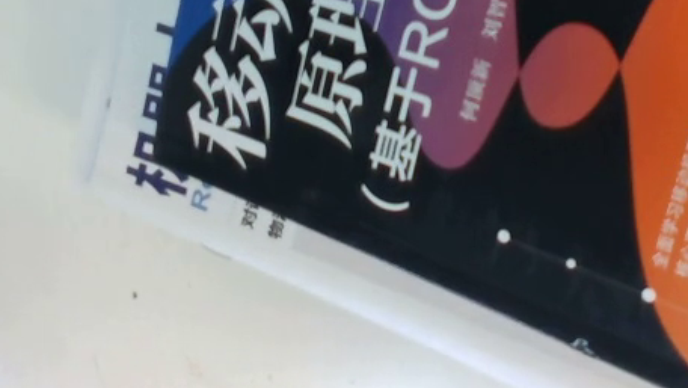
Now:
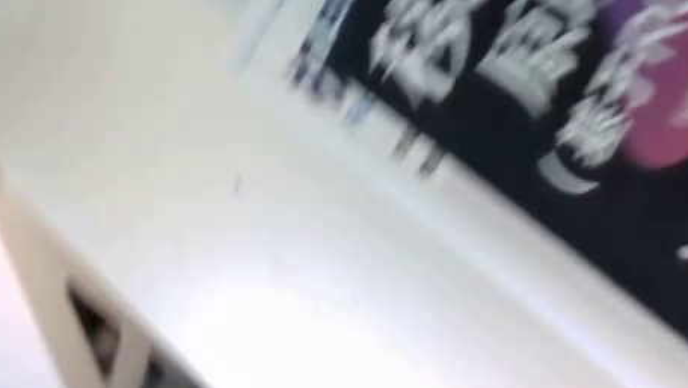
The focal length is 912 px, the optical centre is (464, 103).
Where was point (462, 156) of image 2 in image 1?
[296, 209]
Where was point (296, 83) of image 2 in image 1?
[140, 182]
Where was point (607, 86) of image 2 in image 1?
[394, 108]
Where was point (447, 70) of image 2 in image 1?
[260, 130]
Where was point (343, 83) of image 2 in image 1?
[179, 169]
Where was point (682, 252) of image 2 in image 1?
[499, 241]
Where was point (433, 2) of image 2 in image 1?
[230, 70]
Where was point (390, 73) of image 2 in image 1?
[211, 148]
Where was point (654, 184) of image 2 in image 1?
[456, 186]
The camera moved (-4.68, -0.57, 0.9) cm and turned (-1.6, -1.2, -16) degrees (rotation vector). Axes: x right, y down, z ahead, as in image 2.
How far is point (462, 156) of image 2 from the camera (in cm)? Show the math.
In image 1: (296, 209)
Lens distortion: small
Corrected for the turn = (296, 209) rotated by (1.6, 1.2, 16) degrees = (297, 136)
Disparity in x = 297 - 462 = -165 px
Pixels from centre = 297 - 464 = -167 px
Depth = (focal length × move right - pixels from centre × move ahead) / disparity = (912 × (-4.68) - (-167) × 0.9) / (-165) = (-4268.16 - (-150.3)) / (-165) = -4117.86 / (-165) = 25.0 cm
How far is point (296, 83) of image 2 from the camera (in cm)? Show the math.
In image 1: (140, 182)
Lens distortion: small
Corrected for the turn = (140, 182) rotated by (1.6, 1.2, 16) degrees = (156, 67)
Disparity in x = 156 - 296 = -140 px
Pixels from centre = 156 - 464 = -308 px
Depth = (focal length × move right - pixels from centre × move ahead) / disparity = (912 × (-4.68) - (-308) × 0.9) / (-140) = (-4268.16 - (-277.2)) / (-140) = -3990.96 / (-140) = 28.5 cm
